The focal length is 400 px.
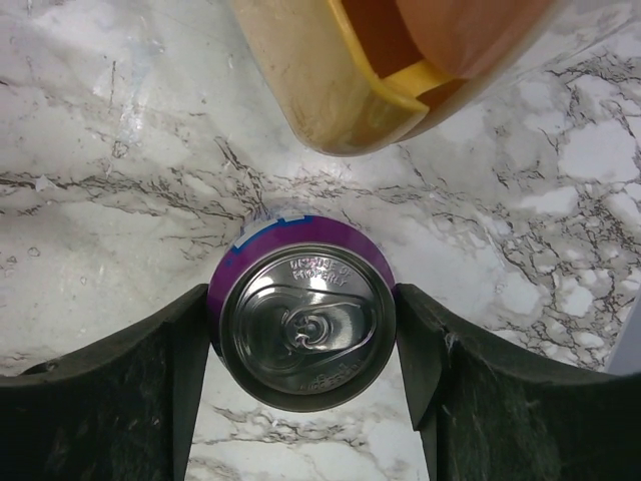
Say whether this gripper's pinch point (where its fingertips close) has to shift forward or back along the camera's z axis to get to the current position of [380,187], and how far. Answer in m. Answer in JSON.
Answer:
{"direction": "forward", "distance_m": 0.082}

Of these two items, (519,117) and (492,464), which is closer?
(492,464)

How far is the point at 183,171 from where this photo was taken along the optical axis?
0.21 metres

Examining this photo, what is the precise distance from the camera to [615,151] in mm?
250

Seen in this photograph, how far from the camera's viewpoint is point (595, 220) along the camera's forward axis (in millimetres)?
256

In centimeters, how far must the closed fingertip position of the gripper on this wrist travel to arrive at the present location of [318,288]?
3.1

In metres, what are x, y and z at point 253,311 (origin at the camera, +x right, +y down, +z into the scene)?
(-0.020, 0.021, 0.118)

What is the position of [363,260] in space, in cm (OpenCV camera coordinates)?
(1.2, 0.5, 12.1)

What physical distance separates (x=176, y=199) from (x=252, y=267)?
11.9 cm

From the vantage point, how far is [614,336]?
0.28m

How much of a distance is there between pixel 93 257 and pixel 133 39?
0.12 metres

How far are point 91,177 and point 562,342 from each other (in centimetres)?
31.2

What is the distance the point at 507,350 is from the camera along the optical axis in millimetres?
83

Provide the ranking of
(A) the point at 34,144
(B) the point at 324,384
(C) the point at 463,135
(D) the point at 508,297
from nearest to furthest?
(B) the point at 324,384, (A) the point at 34,144, (C) the point at 463,135, (D) the point at 508,297

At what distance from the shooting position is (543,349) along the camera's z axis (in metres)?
0.27

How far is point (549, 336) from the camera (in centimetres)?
26.6

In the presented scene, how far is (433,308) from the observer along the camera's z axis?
0.11 m

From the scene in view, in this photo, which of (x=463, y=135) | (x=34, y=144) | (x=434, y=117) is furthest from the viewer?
(x=463, y=135)

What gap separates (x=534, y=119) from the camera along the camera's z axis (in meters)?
0.24

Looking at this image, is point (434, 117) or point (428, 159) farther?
point (428, 159)

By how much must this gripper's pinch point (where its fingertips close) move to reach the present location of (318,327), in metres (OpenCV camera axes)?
(0.006, 0.008, -0.029)

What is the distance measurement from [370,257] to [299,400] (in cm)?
5.1

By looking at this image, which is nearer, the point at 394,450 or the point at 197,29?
the point at 197,29

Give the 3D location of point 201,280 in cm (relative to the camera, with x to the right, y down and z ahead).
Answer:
(-6.9, 2.2, 22.5)

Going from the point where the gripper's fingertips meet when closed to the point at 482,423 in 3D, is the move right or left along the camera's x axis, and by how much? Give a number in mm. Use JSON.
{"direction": "right", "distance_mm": 35}

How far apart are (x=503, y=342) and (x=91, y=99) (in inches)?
8.57

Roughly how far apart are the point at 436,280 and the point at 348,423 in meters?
0.11
